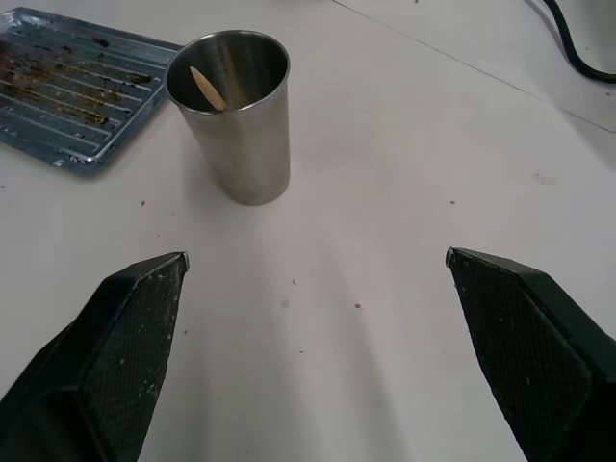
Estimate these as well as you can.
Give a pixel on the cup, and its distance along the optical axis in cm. (237, 115), 19 cm
